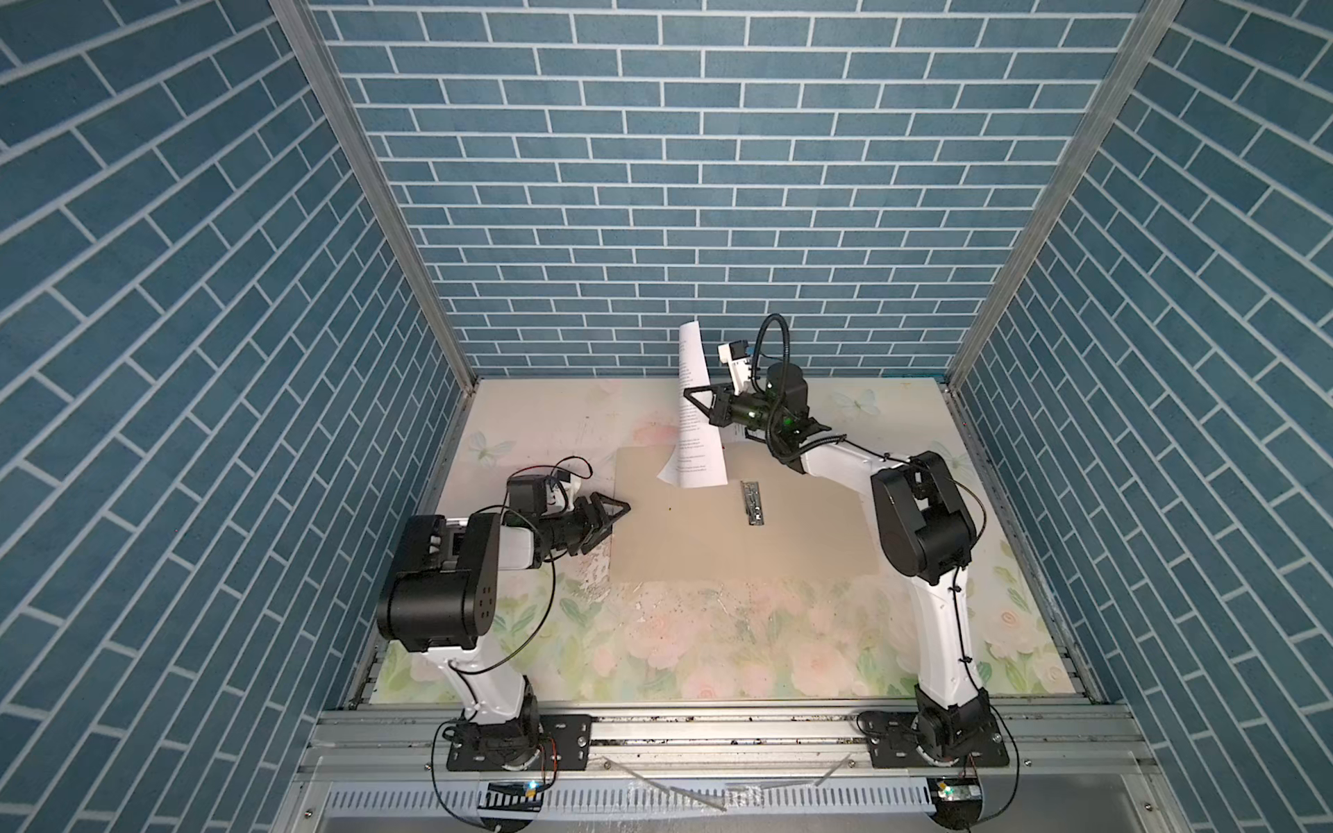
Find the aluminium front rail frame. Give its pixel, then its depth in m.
(648, 770), 0.740 m
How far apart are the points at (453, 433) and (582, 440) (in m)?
0.329
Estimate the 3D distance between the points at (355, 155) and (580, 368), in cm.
59.1
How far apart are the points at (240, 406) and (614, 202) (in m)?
0.648
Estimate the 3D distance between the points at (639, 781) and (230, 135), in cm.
99.5
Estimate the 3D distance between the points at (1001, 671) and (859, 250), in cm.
78.8
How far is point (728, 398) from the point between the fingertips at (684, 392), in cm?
11.2
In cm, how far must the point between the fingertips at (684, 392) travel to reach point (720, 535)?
27.4
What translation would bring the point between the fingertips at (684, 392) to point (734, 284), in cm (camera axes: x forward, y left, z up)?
13.9, -10.3, 23.6
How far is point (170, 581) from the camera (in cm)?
55.3
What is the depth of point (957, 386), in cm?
127.9
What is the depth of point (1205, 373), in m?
0.666
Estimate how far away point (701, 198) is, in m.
0.932
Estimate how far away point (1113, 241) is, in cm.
81.5
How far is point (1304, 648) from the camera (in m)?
0.562
